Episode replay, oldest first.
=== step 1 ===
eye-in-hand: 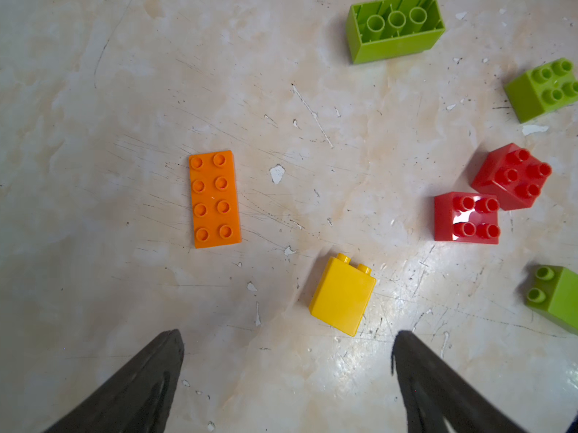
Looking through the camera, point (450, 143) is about 0.191 meters away.
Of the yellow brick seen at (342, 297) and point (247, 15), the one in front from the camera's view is the yellow brick seen at (342, 297).
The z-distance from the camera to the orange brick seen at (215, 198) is 0.172 meters.
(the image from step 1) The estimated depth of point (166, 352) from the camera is 0.090 meters.
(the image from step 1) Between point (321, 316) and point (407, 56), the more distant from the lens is point (407, 56).
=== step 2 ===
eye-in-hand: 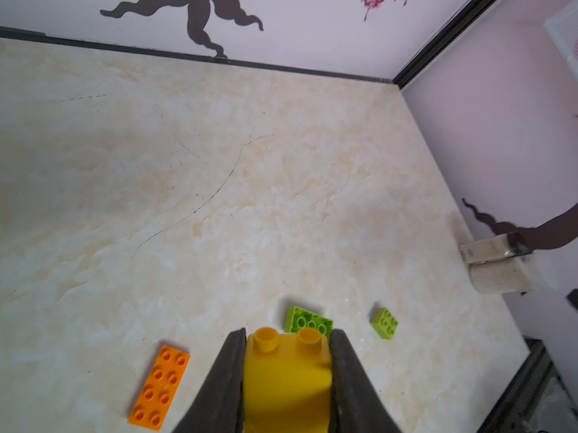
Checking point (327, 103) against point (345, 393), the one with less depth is point (345, 393).
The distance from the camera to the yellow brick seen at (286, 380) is 0.075 meters.
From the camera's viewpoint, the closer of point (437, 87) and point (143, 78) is point (143, 78).
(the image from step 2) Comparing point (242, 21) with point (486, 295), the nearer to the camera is point (242, 21).
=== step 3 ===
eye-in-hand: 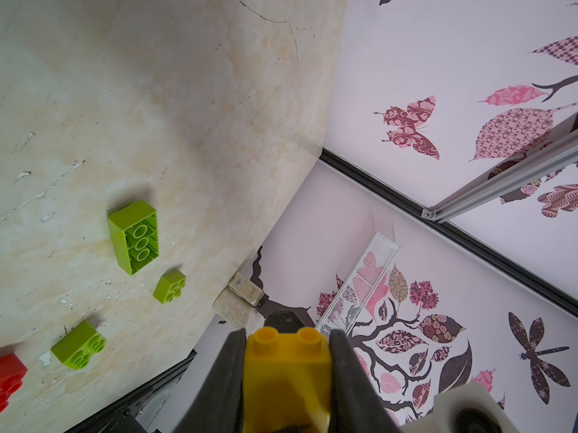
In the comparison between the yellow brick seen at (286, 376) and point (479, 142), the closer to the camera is the yellow brick seen at (286, 376).
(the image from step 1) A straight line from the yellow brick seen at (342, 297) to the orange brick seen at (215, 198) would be 0.107 meters long.
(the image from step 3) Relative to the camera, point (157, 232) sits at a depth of 0.233 meters.
